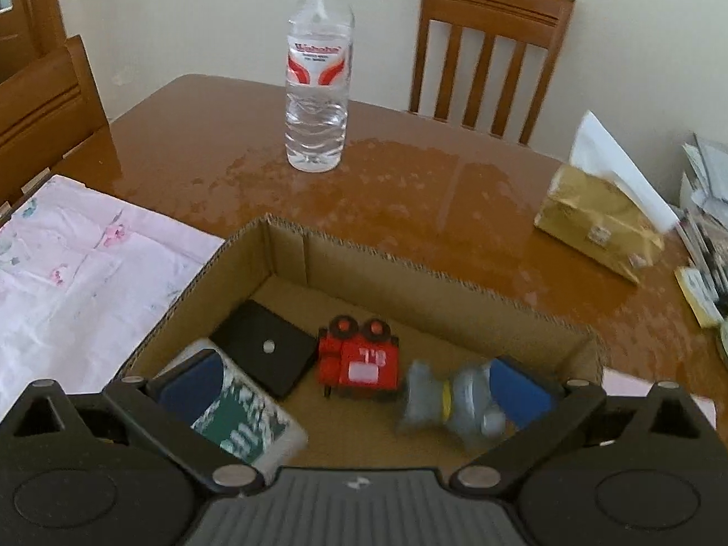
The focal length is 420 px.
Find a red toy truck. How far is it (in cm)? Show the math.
Pixel: (358, 359)
Opposite edges: (318, 356), (398, 356)
Size in the image = 398 - 318 = 80 px
True size ~ 5.0 cm
Distance from the camera = focal length * true size / size in the image = 420 * 5.0 / 80 = 26.2 cm
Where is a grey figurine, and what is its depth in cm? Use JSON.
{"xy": [460, 404], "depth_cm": 22.3}
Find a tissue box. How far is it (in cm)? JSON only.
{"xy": [586, 211], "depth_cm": 34.8}
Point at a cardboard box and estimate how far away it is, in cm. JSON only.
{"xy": [308, 276], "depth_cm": 30.7}
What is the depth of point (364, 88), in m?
1.186
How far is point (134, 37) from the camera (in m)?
1.301
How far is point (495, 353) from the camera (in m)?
0.280
